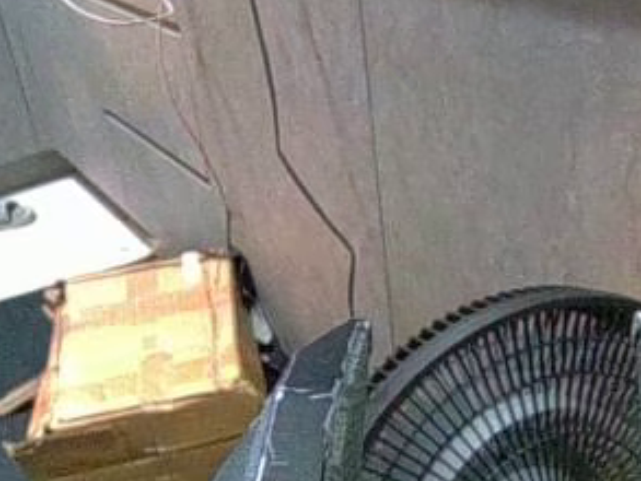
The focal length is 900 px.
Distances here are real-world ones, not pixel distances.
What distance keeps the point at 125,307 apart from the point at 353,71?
536 millimetres

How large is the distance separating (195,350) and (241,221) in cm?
22.5

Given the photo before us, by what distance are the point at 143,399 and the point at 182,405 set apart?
5.3 cm

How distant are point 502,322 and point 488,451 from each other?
8.5 centimetres

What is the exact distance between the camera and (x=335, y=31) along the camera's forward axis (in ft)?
3.107

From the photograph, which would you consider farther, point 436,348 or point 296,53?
point 296,53

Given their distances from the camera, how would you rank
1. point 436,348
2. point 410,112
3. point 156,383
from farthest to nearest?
1. point 156,383
2. point 410,112
3. point 436,348

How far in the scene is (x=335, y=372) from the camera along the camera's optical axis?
0.092 meters

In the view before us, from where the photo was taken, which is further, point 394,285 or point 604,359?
point 394,285

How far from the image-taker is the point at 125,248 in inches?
71.42

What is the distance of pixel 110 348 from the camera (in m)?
1.221

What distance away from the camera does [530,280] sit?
2.652ft

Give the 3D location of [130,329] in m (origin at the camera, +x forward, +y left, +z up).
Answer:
(1.246, 0.257, -0.121)

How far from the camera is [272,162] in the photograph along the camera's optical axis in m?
1.177

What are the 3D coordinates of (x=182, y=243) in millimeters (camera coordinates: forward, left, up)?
(1582, 237, -6)

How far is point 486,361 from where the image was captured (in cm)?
55.8

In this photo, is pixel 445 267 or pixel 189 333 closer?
pixel 445 267

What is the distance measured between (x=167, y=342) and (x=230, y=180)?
25.4 cm

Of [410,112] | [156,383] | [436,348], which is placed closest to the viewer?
[436,348]

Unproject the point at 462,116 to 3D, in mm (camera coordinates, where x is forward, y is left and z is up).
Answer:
(814, -131, 113)

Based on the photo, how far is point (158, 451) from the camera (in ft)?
3.749

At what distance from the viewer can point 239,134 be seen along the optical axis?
4.025 feet

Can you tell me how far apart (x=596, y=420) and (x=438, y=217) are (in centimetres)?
34.9
